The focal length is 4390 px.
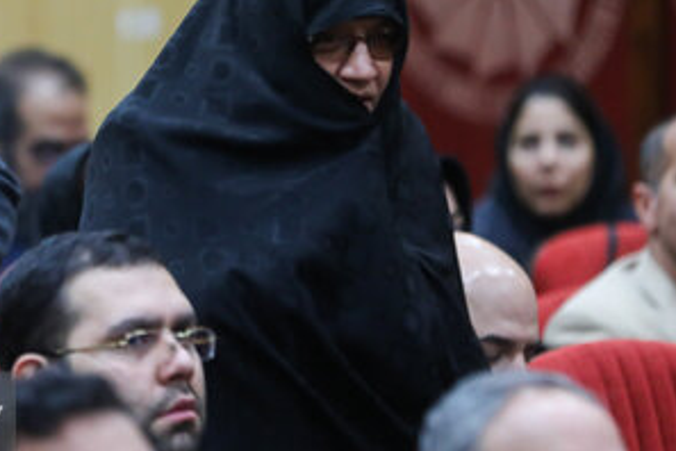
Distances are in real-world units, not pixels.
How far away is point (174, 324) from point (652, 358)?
188 cm

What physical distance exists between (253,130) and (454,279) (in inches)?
14.8

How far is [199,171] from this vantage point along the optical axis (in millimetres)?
6457

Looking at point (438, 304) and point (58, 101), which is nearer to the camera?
point (438, 304)

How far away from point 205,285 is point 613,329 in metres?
2.56

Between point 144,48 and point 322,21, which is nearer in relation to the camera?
point 322,21

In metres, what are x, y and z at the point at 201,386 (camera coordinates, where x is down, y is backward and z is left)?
(0.20, -5.56, 0.17)

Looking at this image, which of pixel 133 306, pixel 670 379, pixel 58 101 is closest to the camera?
pixel 133 306

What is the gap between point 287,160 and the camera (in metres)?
6.48

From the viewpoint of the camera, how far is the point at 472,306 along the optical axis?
6929 millimetres

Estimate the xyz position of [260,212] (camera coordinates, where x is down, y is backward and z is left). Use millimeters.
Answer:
(-18, -6379, 112)

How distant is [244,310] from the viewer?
6.24 metres

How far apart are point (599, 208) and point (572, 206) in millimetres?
150

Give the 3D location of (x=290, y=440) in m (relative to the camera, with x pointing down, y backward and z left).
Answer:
(0.31, -6.33, 0.07)

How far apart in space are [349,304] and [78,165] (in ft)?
6.60

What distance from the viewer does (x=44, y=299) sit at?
18.5 feet

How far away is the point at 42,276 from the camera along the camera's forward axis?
5.68 meters

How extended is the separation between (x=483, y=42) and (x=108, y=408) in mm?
10831

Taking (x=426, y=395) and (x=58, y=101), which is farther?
(x=58, y=101)

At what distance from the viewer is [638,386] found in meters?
7.24

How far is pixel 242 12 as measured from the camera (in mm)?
6580

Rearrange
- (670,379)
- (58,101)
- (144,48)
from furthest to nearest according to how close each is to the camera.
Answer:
(144,48), (58,101), (670,379)

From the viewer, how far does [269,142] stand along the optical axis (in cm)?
644
